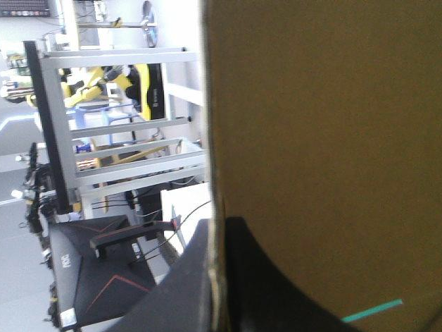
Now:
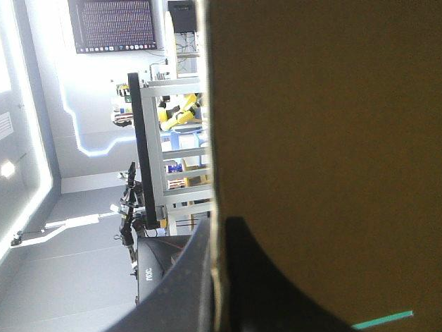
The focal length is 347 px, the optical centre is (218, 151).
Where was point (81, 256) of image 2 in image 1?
out of view
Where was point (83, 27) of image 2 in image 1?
out of view
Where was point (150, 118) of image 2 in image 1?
[55, 94]
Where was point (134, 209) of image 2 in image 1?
[41, 194]
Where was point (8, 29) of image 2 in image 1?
out of view
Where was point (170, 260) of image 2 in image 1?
[89, 244]
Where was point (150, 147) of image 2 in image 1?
[56, 127]
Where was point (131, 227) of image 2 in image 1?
[40, 213]
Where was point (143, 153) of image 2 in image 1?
[49, 133]
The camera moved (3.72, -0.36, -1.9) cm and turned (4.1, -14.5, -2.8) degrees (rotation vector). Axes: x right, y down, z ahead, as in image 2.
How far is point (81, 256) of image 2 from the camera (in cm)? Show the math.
Match in image 1: out of view, so can't triangulate
Depth: about 396.3 cm
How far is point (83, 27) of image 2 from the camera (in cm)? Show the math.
Match in image 1: out of view, so can't triangulate
Depth: about 487.4 cm
